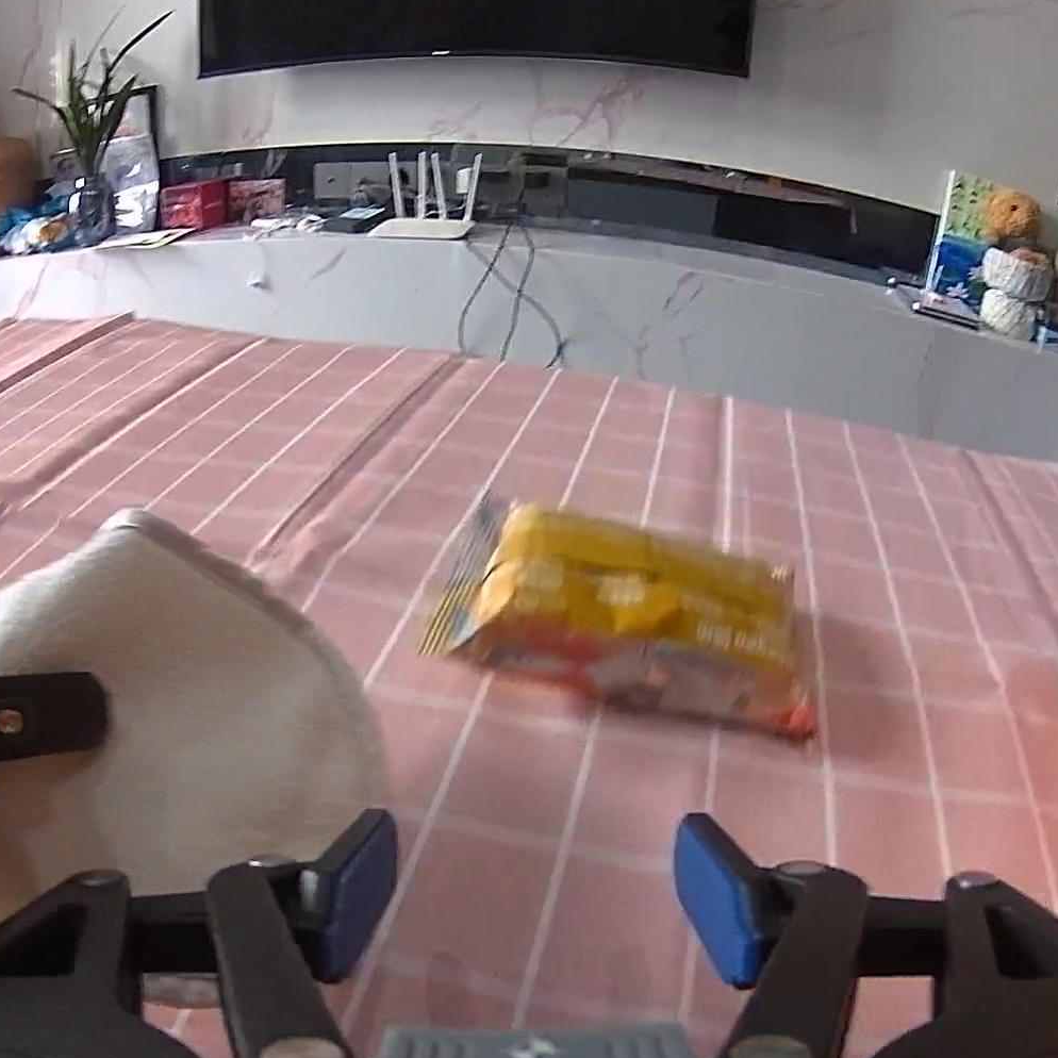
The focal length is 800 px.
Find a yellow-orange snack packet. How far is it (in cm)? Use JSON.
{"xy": [613, 611], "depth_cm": 24.4}
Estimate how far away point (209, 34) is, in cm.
130.4
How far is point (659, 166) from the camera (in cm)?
143.1
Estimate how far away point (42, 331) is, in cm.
60.9
